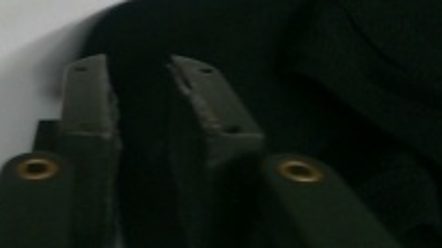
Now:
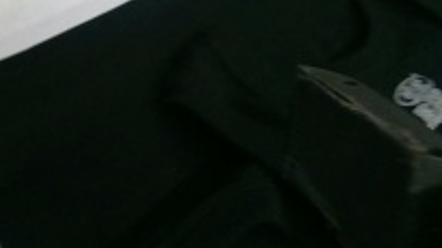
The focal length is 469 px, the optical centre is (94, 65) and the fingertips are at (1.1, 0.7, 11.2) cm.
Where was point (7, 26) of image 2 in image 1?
out of view
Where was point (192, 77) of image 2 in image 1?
[318, 42]
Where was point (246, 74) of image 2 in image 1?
[385, 38]
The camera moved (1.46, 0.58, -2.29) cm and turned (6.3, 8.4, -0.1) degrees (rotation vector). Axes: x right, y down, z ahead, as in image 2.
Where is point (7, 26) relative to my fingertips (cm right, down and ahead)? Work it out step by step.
Match in image 1: out of view, so can't triangulate
Estimated depth ≈ 20.9 cm
Right of the camera = (x - centre x) · depth / focal length = (7 - 94) · 20.9 / 469 = -3.9 cm
Down from the camera = (y - centre y) · depth / focal length = (26 - 65) · 20.9 / 469 = -1.7 cm
Offset = (right, down, depth) - fingertips = (-3.9, -1.7, 20.9) - (1.1, 0.7, 11.2) = (-5.0, -2.4, 9.7) cm
Between the fingers? no
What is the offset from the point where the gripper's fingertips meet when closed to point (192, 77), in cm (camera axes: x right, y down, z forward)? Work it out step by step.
Match in image 1: (318, 42)
Lens distortion: small
Corrected for the turn = (318, 42) rotated by (-6.3, -8.4, 0.1) degrees = (239, 94)
Parallax in x = 239 - 192 = 47 px
Pixels from centre = 239 - 94 = 145 px
Depth = (focal length · move right - pixels from centre · move ahead) / parallax = (469 · 1.46 - 145 · (-2.29)) / 47 = (684.74 - (-332.05)) / 47 = 1016.79 / 47 = 21.6 cm
Right of the camera = (x - centre x) · depth / focal length = (192 - 94) · 21.6 / 469 = 4.5 cm
Down from the camera = (y - centre y) · depth / focal length = (77 - 65) · 21.6 / 469 = 0.6 cm
Offset = (right, down, depth) - fingertips = (4.5, 0.6, 21.6) - (1.1, 0.7, 11.2) = (3.4, -0.1, 10.4) cm
Between the fingers? no
